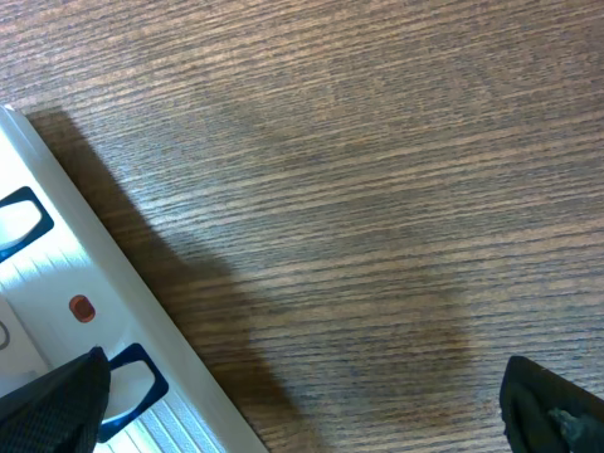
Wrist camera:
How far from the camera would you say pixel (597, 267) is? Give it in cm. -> 10.5 cm
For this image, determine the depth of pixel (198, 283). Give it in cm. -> 12.1 cm
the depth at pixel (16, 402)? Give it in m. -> 0.068 m
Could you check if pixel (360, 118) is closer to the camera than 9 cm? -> no
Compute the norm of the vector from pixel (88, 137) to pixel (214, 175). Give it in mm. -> 44 mm
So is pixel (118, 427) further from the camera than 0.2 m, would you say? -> no
